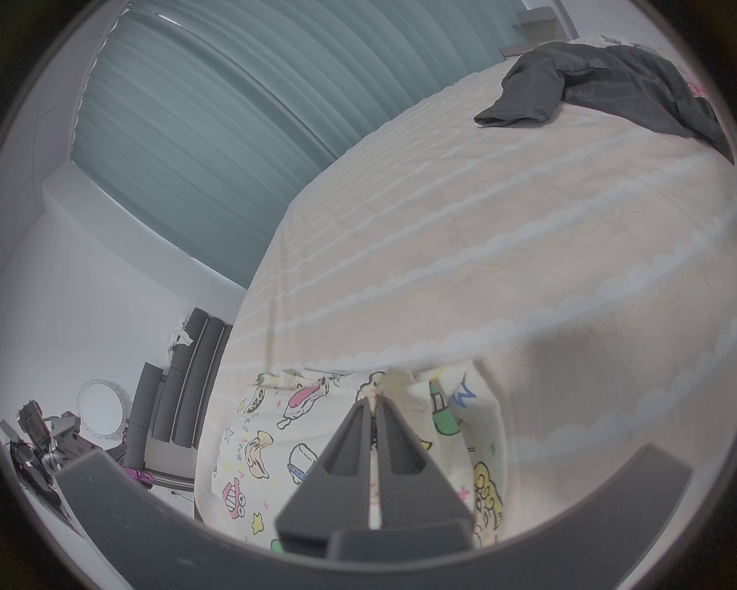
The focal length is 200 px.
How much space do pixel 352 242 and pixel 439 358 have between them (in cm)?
23.6

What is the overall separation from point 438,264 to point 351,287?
0.381 ft

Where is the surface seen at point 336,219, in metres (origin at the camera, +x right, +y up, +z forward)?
(-0.072, 0.171, 0.426)

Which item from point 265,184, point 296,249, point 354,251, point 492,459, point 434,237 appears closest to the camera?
point 492,459

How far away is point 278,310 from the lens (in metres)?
0.37

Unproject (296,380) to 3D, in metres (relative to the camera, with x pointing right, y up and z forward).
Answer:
(-0.079, -0.093, 0.201)

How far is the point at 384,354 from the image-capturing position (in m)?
0.17

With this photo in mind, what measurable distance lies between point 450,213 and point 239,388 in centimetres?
47.2

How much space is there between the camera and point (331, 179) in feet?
2.38

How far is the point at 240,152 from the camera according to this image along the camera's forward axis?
1.01 meters

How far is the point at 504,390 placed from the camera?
102 mm

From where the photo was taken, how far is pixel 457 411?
97mm

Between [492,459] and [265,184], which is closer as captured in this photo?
[492,459]

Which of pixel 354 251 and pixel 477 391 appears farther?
pixel 354 251

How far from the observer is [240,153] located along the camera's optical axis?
1.02 metres

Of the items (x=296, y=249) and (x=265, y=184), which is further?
(x=265, y=184)

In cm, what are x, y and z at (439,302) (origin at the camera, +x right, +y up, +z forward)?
(6.1, -0.6, 16.5)

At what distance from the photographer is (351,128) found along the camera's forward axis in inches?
38.50

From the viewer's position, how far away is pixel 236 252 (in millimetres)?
1649

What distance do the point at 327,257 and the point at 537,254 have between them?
0.31 m

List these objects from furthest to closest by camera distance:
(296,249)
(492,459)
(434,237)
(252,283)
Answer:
(252,283) > (296,249) > (434,237) > (492,459)

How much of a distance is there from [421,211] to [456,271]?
11.8cm

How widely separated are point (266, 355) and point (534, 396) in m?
0.36
